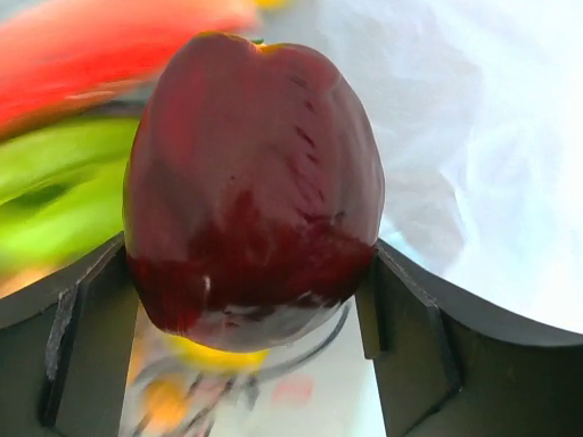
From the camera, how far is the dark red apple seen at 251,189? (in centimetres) Around 9.9 cm
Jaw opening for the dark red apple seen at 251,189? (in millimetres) Around 68 mm
